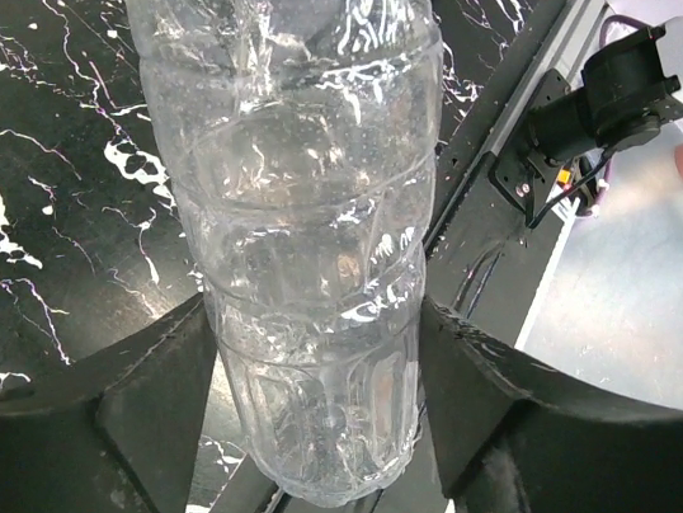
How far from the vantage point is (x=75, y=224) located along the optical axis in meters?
0.301

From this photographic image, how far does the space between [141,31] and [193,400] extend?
0.278 ft

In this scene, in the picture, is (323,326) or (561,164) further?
(561,164)

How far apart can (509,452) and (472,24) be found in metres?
0.557

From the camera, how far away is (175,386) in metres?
0.106

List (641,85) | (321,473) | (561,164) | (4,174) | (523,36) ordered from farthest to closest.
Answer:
(523,36) → (561,164) → (641,85) → (4,174) → (321,473)

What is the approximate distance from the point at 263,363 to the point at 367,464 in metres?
0.047

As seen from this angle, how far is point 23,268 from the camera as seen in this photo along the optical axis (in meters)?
0.282

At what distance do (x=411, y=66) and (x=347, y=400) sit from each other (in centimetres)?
8.5

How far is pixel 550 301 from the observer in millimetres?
505

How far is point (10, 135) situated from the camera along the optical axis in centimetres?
29.1

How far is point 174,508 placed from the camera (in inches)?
4.25

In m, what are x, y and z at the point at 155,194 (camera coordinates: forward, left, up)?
(0.329, 0.126, 0.042)

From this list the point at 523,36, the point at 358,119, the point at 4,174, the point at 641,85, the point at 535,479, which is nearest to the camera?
the point at 535,479

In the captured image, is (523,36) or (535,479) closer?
(535,479)

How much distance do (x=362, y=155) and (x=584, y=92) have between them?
453mm

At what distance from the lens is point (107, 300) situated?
0.990 feet

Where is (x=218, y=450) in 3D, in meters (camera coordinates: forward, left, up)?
(0.318, 0.079, -0.125)

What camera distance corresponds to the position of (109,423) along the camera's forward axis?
75 millimetres

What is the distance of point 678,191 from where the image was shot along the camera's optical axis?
2.239 feet

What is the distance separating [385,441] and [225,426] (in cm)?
20.6

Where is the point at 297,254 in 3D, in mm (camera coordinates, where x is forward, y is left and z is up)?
(111, 10, 0)
